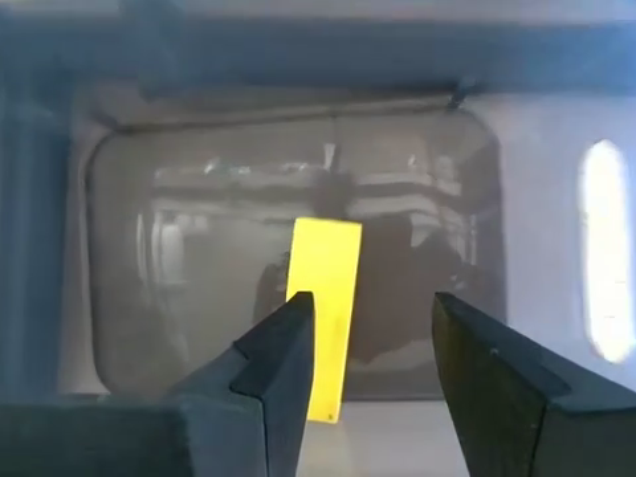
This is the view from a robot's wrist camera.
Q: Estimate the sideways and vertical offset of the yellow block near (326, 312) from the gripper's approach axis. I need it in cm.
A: left 1.2 centimetres, down 2.4 centimetres
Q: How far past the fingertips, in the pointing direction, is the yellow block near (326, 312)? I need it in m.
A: ~0.047 metres
